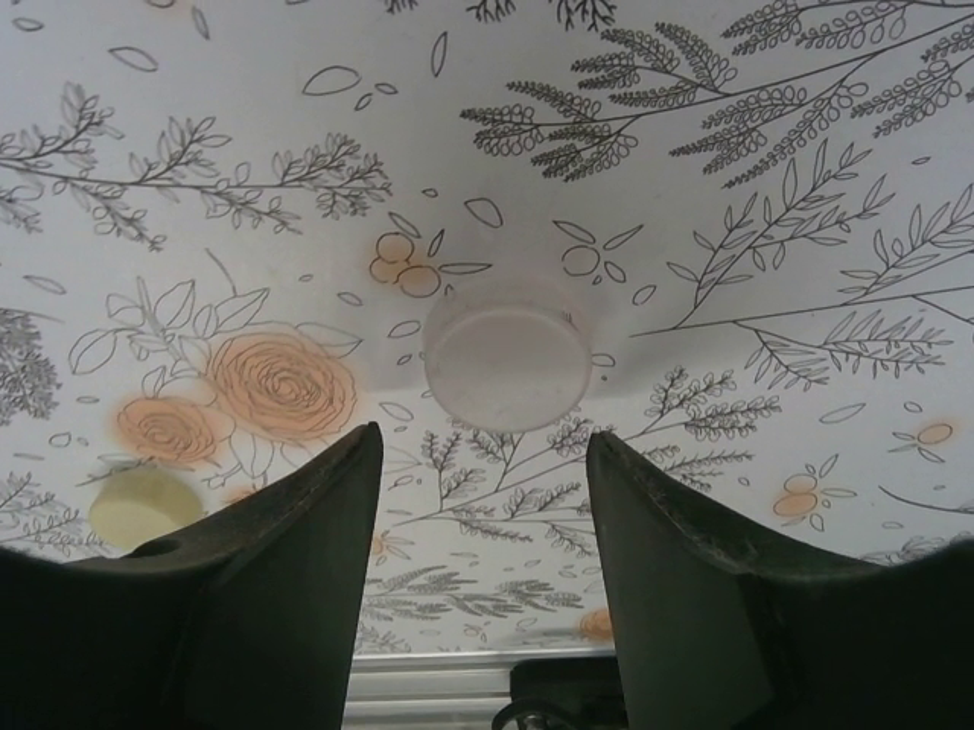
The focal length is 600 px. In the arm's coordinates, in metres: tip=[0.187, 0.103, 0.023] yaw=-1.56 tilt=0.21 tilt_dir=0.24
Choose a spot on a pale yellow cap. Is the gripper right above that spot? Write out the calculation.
Pale yellow cap: at (145, 505)
Going straight down, the gripper lands at: (483, 432)
Gap right in the picture: about -0.107 m
Gap up in the picture: about -0.043 m
Picture right, in the arm's axes = (cos(yaw), sin(yaw)) = (cos(-1.56), sin(-1.56)) = (0.011, -1.000)
Picture up, in the arm's axes = (-sin(yaw), cos(yaw)) = (1.000, 0.011)
Move = gap right * picture right + gap up * picture up = -0.107 * (0.011, -1.000) + (-0.043) * (1.000, 0.011) = (-0.044, 0.107) m
Goal = tip + move = (0.187, 0.103) + (-0.044, 0.107) = (0.143, 0.210) m
Distance to move = sqrt((-0.044)^2 + 0.107^2) = 0.116 m
Lined up (within 0.02 m)? 0.116 >= 0.02, so no
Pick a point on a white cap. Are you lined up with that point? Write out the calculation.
White cap: at (507, 362)
Going straight down, the gripper lands at: (483, 432)
Gap right in the picture: about 0.005 m
Gap up in the picture: about 0.020 m
Picture right, in the arm's axes = (cos(yaw), sin(yaw)) = (cos(-1.56), sin(-1.56)) = (0.011, -1.000)
Picture up, in the arm's axes = (-sin(yaw), cos(yaw)) = (1.000, 0.011)
Move = gap right * picture right + gap up * picture up = 0.005 * (0.011, -1.000) + 0.020 * (1.000, 0.011) = (0.020, -0.005) m
Goal = tip + move = (0.187, 0.103) + (0.020, -0.005) = (0.207, 0.098) m
Distance to move = sqrt(0.020^2 + (-0.005)^2) = 0.021 m
Lined up (within 0.02 m)? 0.021 >= 0.02, so no
